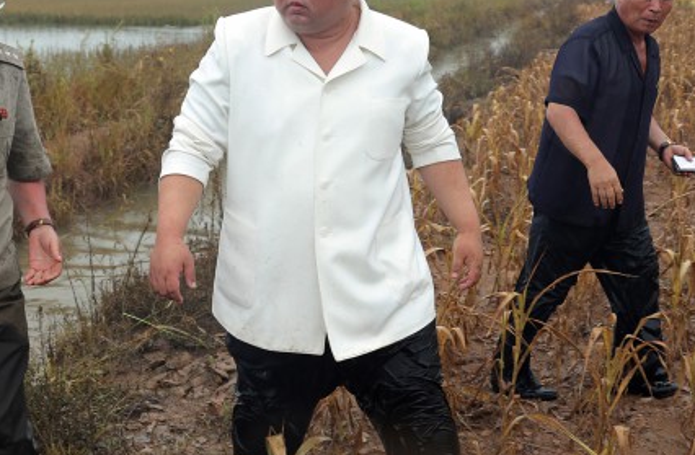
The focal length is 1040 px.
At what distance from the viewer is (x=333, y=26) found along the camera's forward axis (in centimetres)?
271

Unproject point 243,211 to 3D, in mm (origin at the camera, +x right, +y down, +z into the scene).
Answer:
(-272, -43, 2723)

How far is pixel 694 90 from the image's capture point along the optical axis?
10329mm

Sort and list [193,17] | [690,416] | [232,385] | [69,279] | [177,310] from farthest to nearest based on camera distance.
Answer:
[193,17] → [69,279] → [177,310] → [232,385] → [690,416]

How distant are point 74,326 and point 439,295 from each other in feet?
6.84

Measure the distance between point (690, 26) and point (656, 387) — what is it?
13599 millimetres

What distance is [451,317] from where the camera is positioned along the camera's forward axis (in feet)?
14.2

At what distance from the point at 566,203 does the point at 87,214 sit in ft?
18.9

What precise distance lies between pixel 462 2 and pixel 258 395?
111 feet

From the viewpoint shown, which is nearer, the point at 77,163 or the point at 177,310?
the point at 177,310

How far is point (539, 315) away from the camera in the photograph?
4.27 meters

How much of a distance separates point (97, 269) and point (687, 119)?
5.00 m

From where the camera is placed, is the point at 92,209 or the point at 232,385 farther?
the point at 92,209

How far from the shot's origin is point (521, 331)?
3.79m

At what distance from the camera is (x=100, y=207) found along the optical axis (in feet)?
30.1

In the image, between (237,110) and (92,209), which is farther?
(92,209)

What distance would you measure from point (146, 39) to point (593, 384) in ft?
63.6

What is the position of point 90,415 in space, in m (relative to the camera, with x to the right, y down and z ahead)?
(-1.04, 0.76, 4.16)

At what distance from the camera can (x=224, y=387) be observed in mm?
4777

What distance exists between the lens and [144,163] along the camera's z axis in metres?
9.94

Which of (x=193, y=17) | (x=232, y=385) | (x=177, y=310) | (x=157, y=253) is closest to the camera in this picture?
(x=157, y=253)

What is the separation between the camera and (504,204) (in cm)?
705

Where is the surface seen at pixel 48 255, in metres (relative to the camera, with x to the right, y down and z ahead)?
(-0.90, 0.08, 3.09)
